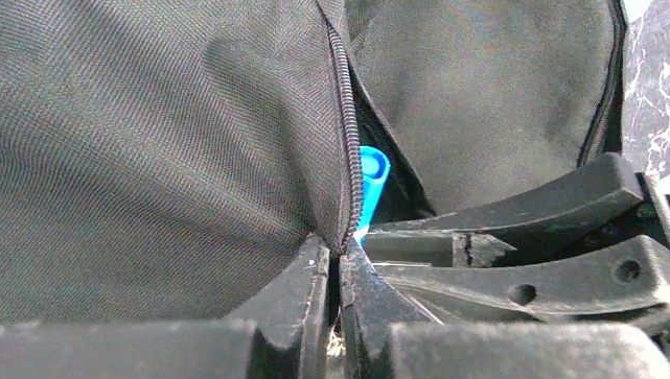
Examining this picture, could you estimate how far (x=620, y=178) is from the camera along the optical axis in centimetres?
15.6

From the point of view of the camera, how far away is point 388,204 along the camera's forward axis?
0.794 ft

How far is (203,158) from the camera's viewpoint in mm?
177

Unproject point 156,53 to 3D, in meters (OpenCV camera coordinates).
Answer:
(-0.065, -0.050, 0.165)

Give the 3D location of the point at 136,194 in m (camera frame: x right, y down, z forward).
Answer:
(-0.075, 0.002, 0.172)

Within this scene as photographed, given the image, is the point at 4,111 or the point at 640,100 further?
the point at 640,100

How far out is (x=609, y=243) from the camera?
6.43 inches

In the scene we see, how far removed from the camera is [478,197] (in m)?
0.287

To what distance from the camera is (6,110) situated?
151 millimetres

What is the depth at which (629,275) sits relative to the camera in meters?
0.140

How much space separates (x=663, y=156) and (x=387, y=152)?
0.382 m

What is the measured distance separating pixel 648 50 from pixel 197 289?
440mm

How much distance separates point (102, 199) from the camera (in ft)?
0.565

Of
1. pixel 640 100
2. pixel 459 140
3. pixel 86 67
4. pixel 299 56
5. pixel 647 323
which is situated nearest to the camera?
pixel 647 323

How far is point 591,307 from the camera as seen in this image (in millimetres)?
137

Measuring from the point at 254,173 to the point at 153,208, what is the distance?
41 mm

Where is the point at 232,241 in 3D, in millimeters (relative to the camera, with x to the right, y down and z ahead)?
(-44, 22, 195)

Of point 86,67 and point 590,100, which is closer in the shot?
point 86,67

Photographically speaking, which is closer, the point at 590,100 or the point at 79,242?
the point at 79,242

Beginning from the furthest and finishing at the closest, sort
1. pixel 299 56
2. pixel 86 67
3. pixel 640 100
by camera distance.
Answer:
pixel 640 100
pixel 299 56
pixel 86 67

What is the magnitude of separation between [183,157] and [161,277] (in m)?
0.055

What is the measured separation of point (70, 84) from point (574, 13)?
26.7 centimetres
